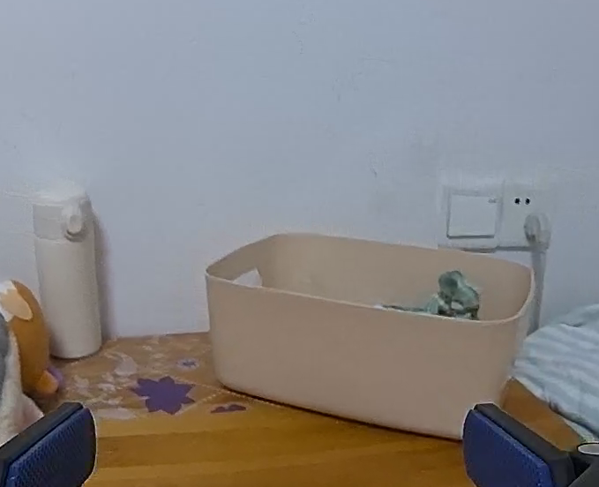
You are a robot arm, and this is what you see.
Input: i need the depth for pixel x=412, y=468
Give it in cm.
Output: Roughly 50.6cm.
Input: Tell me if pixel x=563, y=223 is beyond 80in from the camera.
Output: No.
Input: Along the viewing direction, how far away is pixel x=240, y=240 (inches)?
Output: Roughly 30.2in.
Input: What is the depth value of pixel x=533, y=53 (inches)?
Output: Roughly 31.5in.
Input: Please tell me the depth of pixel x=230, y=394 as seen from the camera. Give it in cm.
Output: Roughly 62.5cm.
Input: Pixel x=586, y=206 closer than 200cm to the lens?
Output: Yes.
